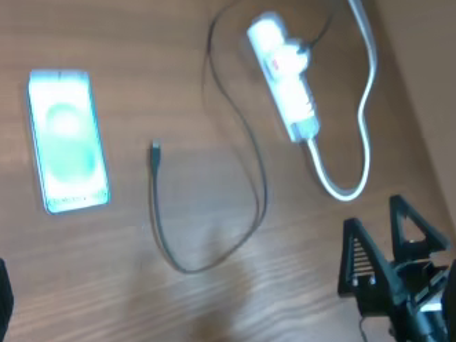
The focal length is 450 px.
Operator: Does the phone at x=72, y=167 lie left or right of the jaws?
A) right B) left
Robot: B
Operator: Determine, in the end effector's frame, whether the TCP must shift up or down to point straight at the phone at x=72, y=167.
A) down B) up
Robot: A
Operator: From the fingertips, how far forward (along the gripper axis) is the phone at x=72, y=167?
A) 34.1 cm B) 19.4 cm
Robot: A
